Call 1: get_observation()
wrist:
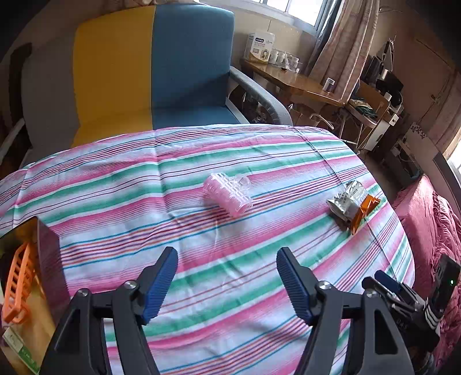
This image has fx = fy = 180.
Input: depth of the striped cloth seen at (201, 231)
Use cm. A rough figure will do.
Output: around 22 centimetres
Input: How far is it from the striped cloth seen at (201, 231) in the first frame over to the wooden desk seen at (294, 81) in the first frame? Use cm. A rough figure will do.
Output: around 92 centimetres
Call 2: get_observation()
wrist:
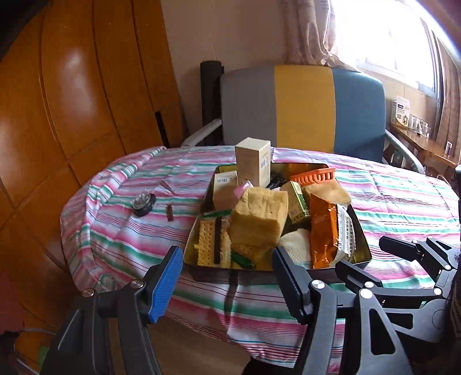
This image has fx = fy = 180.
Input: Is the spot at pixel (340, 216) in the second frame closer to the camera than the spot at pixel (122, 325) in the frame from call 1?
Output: no
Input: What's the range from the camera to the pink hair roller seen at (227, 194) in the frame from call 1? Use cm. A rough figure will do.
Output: around 23 centimetres
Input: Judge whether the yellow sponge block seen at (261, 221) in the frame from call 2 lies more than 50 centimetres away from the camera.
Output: no
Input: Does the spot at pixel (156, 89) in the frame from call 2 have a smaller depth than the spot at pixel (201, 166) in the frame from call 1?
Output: no
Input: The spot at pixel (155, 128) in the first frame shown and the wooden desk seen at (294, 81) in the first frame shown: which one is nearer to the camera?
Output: the spot at pixel (155, 128) in the first frame shown
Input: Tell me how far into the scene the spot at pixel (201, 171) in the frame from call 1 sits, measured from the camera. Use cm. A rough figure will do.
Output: around 27 centimetres
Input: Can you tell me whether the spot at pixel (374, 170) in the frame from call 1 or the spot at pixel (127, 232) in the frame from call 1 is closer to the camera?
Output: the spot at pixel (127, 232) in the frame from call 1
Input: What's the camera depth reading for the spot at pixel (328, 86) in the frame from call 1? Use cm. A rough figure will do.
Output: around 77 centimetres
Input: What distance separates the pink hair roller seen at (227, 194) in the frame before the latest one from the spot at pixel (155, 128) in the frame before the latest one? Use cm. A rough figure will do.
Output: around 55 centimetres
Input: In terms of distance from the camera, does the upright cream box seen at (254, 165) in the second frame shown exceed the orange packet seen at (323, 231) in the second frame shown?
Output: yes
